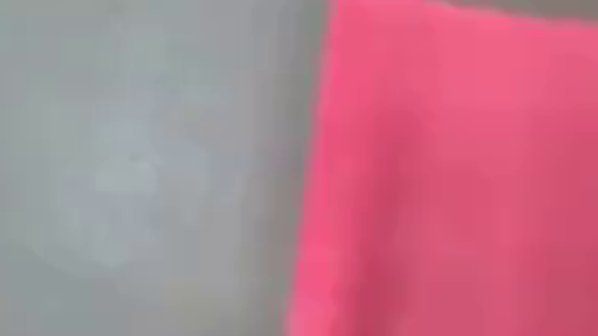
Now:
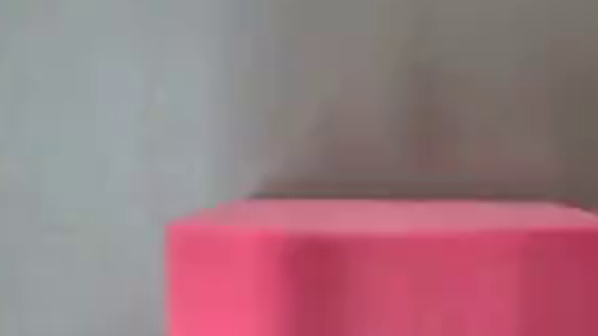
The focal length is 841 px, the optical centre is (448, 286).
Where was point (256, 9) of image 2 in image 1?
out of view
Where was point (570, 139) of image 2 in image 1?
out of view
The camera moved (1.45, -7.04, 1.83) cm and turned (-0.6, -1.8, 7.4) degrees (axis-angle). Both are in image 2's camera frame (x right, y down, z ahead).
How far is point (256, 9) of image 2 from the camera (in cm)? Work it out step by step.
Same point in image 1: out of view, so can't triangulate
Depth by eye ~ 15.7 cm
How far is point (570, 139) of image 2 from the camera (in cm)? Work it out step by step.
Same point in image 1: out of view, so can't triangulate
Depth by eye ~ 16.6 cm
